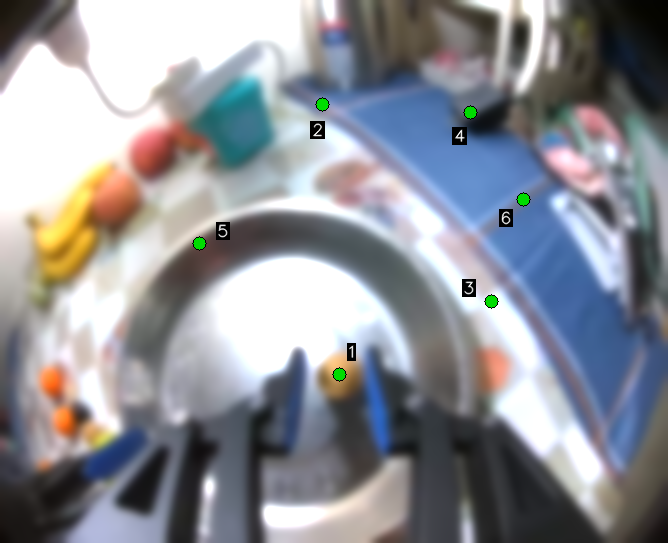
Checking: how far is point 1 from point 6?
224 millimeters
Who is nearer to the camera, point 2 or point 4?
point 4
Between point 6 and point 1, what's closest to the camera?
point 1
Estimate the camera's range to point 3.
150 millimeters
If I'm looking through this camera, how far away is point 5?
171 millimeters
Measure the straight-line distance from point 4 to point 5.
294 millimeters
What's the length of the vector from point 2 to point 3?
312 millimeters
